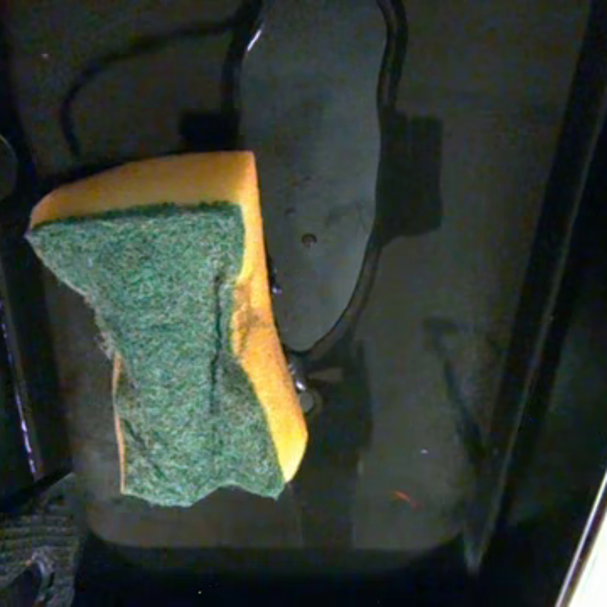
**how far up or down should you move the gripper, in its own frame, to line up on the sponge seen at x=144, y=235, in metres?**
It's 0.03 metres up.

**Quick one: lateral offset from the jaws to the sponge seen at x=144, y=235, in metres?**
Estimate: 0.05 metres to the left.

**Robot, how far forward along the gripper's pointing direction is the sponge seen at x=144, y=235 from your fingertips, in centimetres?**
5 centimetres from the fingertips.

